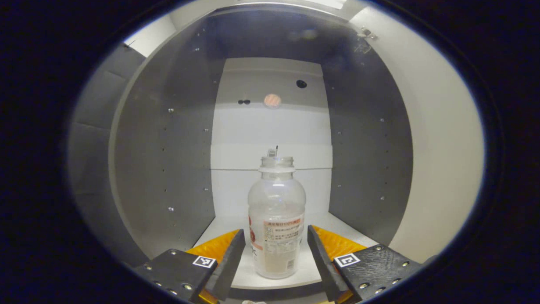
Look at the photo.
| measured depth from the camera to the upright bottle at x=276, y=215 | 12 centimeters |
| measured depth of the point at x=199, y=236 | 23 centimeters |
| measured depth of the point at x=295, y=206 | 13 centimeters |
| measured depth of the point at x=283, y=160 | 13 centimeters |
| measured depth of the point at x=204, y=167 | 33 centimeters |
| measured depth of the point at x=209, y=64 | 28 centimeters |
